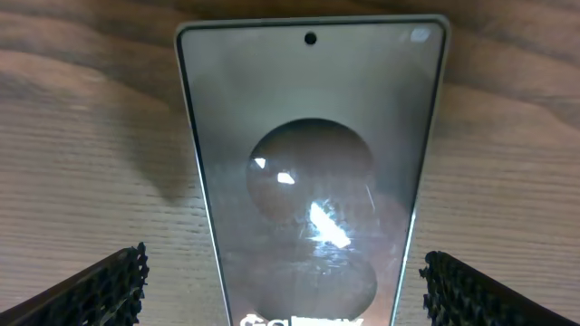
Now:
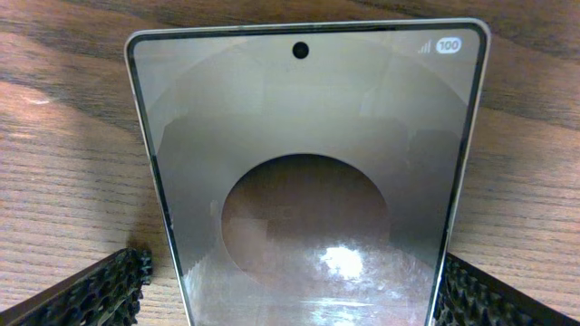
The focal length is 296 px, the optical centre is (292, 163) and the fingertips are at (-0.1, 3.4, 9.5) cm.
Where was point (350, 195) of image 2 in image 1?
[345, 151]
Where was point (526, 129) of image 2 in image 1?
[480, 99]
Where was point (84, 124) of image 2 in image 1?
[131, 98]
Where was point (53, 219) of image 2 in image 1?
[102, 178]
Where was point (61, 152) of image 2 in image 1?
[110, 121]
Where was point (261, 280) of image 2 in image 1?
[276, 221]
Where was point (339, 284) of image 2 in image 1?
[337, 223]
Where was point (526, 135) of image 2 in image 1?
[480, 104]
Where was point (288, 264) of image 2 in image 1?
[297, 207]
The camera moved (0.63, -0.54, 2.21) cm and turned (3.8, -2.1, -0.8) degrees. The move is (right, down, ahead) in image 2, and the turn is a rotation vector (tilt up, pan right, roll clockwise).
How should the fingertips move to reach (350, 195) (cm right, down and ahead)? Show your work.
Match in image 1: (345, 151)
Lens distortion: small
Without the rotation = (345, 151) rotated by (-3.8, 2.1, 0.8) degrees = (356, 171)
Shift in y = 171 - 195 = -24 px
Pixels from centre = 171 - 163 = 8 px
Depth = (focal length * move down - pixels from centre * move ahead) / shift = (296 * (-0.54) - 8 * 2.21) / (-24) = (-159.84 - 17.68) / (-24) = -177.52 / (-24) = 7.4 cm
Right of the camera = (x - centre x) * depth / focal length = (350 - 292) * 7.4 / 296 = 1.5 cm
Down from the camera = (y - centre y) * depth / focal length = (195 - 163) * 7.4 / 296 = 0.8 cm
Offset = (right, down, depth) - fingertips = (1.5, 0.8, 7.4) - (-0.1, 3.4, 9.5) = (1.6, -2.6, -2.1) cm
Between the fingers? no
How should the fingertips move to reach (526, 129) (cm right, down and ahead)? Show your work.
Match in image 1: (480, 99)
Lens distortion: small
Without the rotation = (480, 99) rotated by (-3.8, 2.1, 0.8) degrees = (494, 121)
Shift in x = 494 - 526 = -32 px
Pixels from centre = 494 - 292 = 202 px
Depth = (focal length * move right - pixels from centre * move ahead) / shift = (296 * 0.63 - 202 * 2.21) / (-32) = (186.48 - 446.42) / (-32) = -259.94 / (-32) = 8.1 cm
Right of the camera = (x - centre x) * depth / focal length = (526 - 292) * 8.1 / 296 = 6.4 cm
Down from the camera = (y - centre y) * depth / focal length = (129 - 163) * 8.1 / 296 = -0.9 cm
Offset = (right, down, depth) - fingertips = (6.4, -0.9, 8.1) - (-0.1, 3.4, 9.5) = (6.5, -4.3, -1.4) cm
Between the fingers? no
